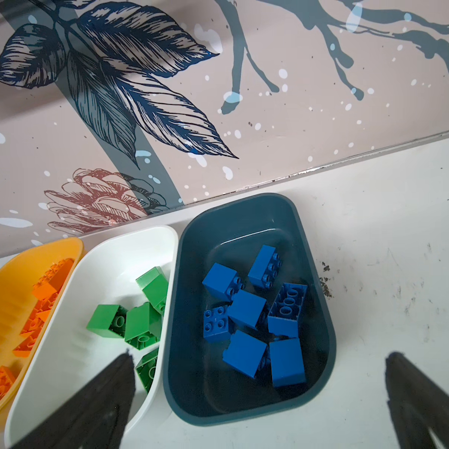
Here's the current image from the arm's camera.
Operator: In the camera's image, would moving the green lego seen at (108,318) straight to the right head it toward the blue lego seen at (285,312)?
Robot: yes
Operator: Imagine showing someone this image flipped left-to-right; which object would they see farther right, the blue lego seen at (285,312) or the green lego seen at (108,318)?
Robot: the green lego
